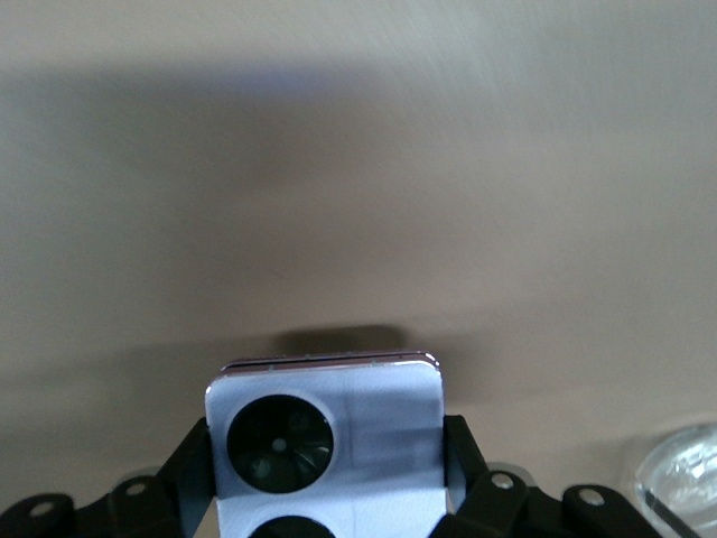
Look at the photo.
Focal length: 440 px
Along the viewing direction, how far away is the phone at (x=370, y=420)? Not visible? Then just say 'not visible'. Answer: About 0.135 metres.
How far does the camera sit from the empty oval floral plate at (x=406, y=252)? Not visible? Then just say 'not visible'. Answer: not visible
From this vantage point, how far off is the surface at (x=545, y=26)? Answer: About 0.125 metres.
